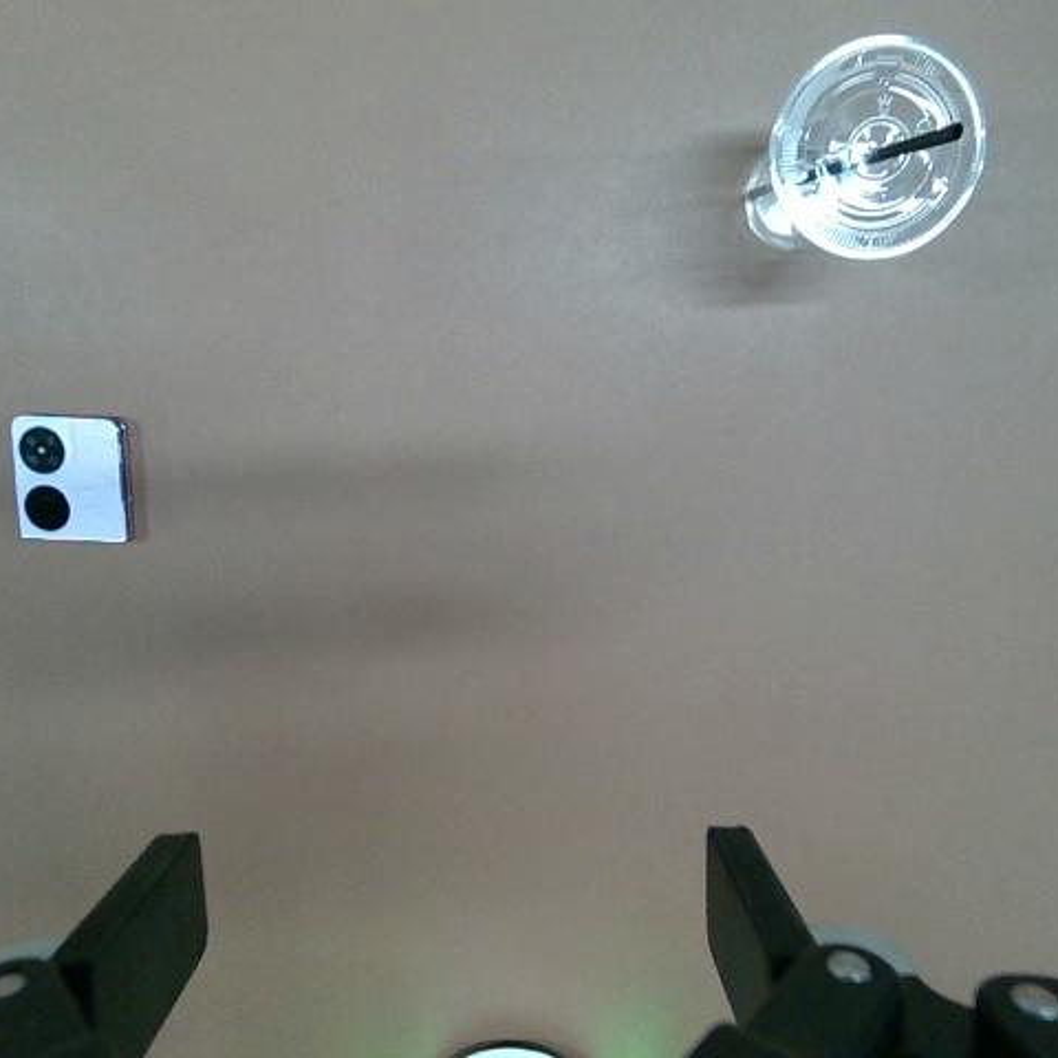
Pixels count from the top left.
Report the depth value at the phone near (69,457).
57 cm
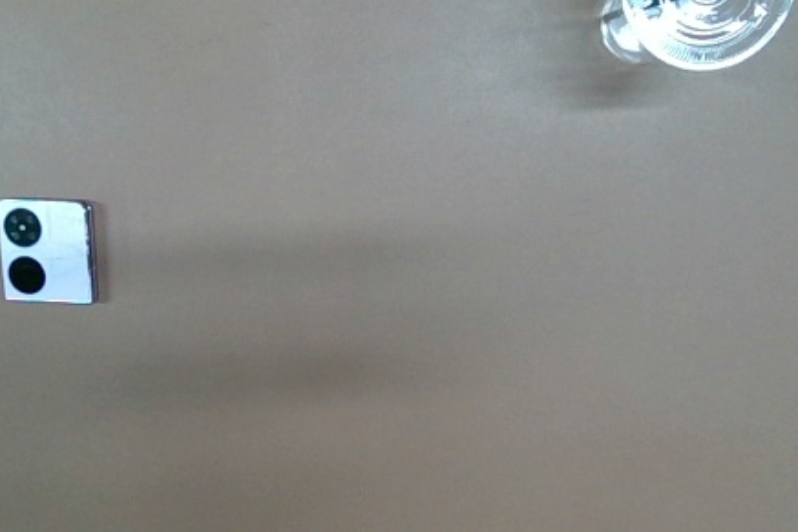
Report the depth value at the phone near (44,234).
57 cm
